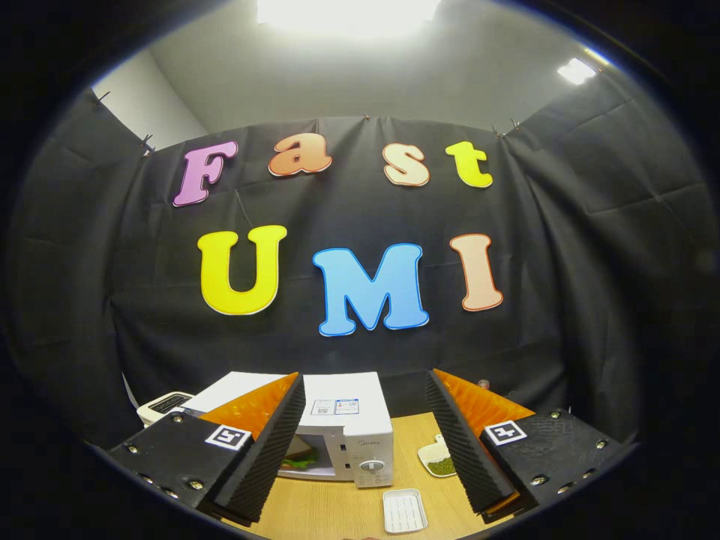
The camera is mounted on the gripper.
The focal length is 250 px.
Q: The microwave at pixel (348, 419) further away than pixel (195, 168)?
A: nope
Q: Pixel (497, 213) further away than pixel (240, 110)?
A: nope
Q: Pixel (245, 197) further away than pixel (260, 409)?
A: yep
